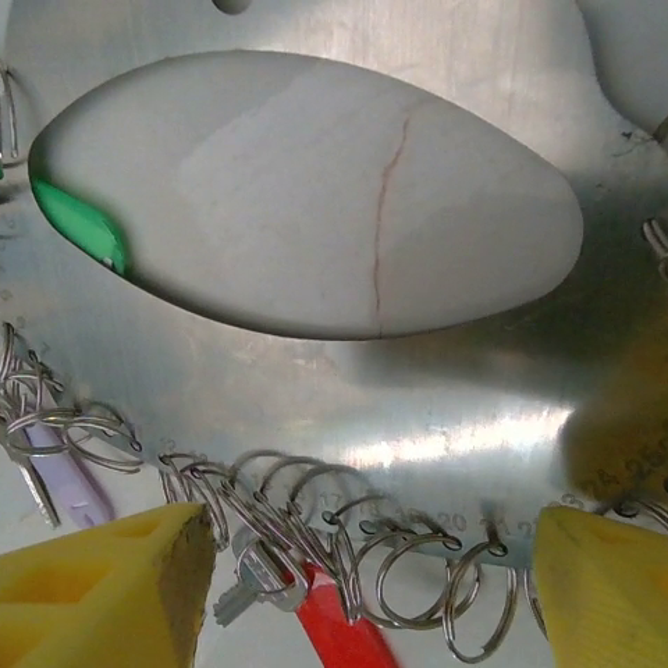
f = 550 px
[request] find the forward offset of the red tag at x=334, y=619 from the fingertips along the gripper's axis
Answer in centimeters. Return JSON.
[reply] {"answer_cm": 2.5}
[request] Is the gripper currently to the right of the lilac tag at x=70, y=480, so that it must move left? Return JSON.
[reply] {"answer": true}
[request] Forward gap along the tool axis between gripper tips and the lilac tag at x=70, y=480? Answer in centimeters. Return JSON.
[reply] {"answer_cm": 6.3}
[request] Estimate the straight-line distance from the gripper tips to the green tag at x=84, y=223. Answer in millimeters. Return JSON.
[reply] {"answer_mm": 91}
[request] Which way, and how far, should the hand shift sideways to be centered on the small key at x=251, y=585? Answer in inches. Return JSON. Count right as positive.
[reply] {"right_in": -1.3}
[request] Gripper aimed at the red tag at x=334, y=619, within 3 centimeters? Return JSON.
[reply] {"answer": false}
